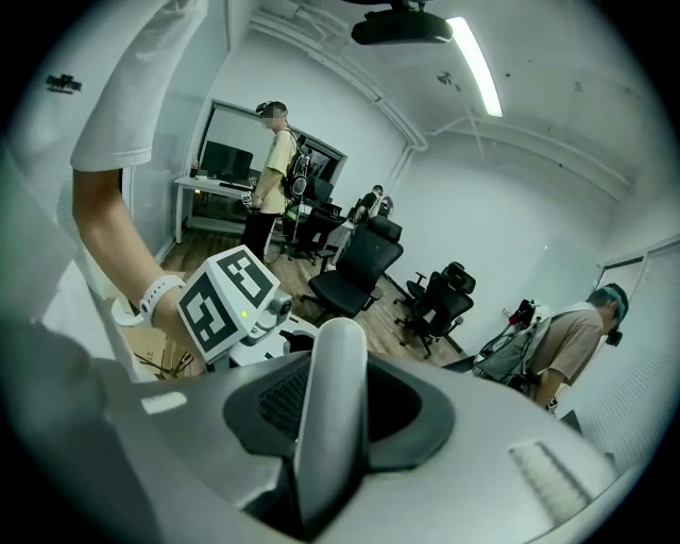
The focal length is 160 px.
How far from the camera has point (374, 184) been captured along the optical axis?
3062 millimetres

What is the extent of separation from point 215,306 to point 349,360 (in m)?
0.108

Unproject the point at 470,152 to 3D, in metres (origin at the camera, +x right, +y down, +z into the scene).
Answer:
(2.392, -2.182, 2.034)

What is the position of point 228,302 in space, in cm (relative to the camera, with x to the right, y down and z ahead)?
(-8.3, 2.3, 10.7)

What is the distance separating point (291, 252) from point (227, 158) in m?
1.618

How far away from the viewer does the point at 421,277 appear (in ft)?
8.509

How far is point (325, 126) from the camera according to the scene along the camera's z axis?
2.018 meters

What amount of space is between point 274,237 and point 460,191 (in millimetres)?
3336

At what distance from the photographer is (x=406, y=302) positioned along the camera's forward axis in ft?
9.188

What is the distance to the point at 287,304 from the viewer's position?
175 millimetres

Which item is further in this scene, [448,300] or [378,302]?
[378,302]

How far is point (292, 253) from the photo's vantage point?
8.291 ft

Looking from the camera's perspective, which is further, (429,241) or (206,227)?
(429,241)

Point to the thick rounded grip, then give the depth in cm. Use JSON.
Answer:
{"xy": [332, 394], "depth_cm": 7.9}

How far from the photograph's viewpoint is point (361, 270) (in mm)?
1554

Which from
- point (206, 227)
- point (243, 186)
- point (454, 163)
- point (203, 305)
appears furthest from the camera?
point (454, 163)

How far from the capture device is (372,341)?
5.546 feet

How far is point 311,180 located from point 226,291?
2.521 metres
